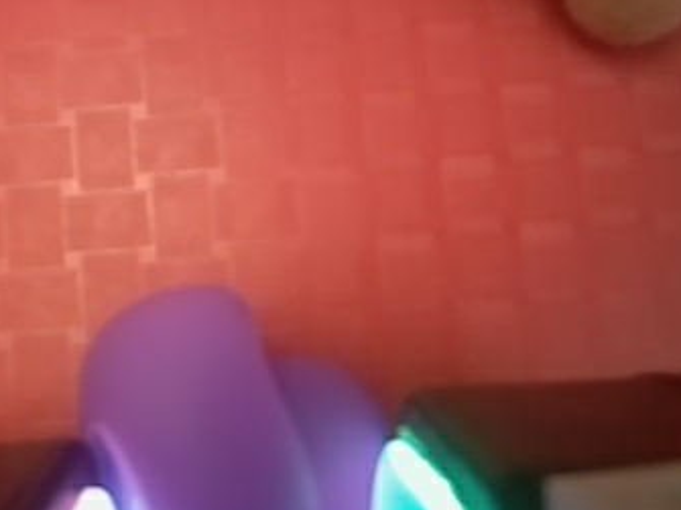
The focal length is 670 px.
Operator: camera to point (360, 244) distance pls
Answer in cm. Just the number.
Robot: 7.7
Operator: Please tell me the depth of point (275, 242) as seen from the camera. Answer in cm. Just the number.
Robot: 7.5
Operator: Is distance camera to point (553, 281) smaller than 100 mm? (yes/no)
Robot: Yes.
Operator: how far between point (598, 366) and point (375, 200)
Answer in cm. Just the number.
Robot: 3.1
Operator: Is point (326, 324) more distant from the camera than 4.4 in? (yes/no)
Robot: No.
